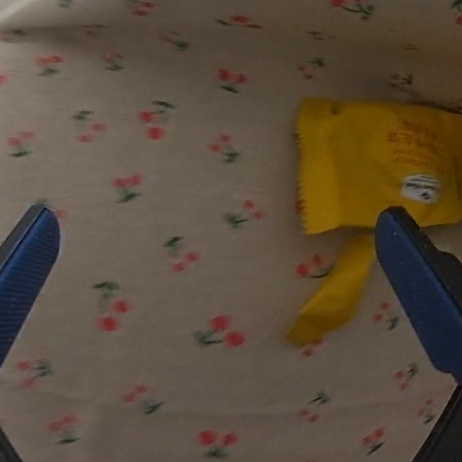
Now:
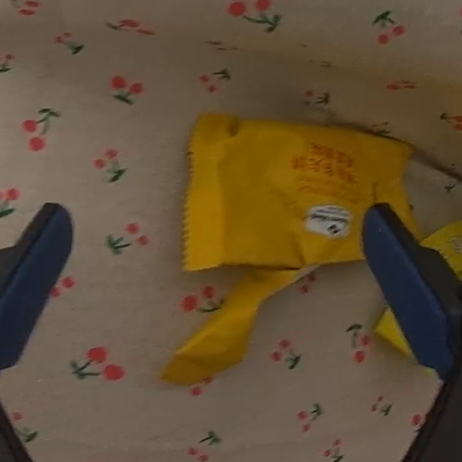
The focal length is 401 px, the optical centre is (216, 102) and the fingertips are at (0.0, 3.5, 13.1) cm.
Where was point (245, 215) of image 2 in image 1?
[352, 184]
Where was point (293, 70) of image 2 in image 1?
[380, 56]
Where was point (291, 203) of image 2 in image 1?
[388, 173]
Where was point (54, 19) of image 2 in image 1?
[164, 19]
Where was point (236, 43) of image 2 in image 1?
[333, 33]
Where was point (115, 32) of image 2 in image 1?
[223, 28]
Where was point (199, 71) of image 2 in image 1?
[296, 61]
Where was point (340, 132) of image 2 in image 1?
[423, 110]
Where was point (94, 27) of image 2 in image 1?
[203, 25]
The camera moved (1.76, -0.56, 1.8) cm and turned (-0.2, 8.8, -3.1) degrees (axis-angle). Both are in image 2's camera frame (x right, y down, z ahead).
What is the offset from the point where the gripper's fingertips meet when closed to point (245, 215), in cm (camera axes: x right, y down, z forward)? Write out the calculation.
Match in image 1: (352, 184)
Lens distortion: too large to triangulate
Estimated depth: about 13.4 cm
Right of the camera = (x - centre x) * depth / focal length = (245 - 216) * 13.4 / 401 = 1.0 cm
Down from the camera = (y - centre y) * depth / focal length = (215 - 102) * 13.4 / 401 = 3.8 cm
From the fingertips = (right, down, depth) - fingertips = (1.0, 3.8, 13.4) - (0.0, 3.5, 13.1) = (1.0, 0.3, 0.3) cm
Between the fingers? yes
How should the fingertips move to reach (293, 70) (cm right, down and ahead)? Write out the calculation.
Match in image 1: (380, 56)
Lens distortion: too large to triangulate
Estimated depth: about 16.2 cm
Right of the camera = (x - centre x) * depth / focal length = (293 - 216) * 16.2 / 401 = 3.1 cm
Down from the camera = (y - centre y) * depth / focal length = (70 - 102) * 16.2 / 401 = -1.3 cm
From the fingertips = (right, down, depth) - fingertips = (3.1, -1.3, 16.2) - (0.0, 3.5, 13.1) = (3.1, -4.8, 3.1) cm
Between the fingers? no
